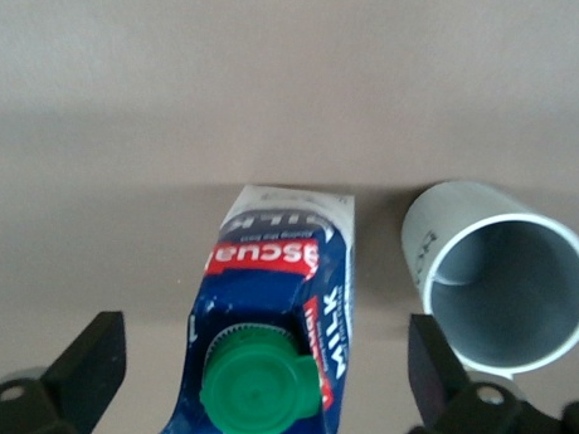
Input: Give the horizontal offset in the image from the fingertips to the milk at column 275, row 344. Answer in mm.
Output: Right by 3 mm
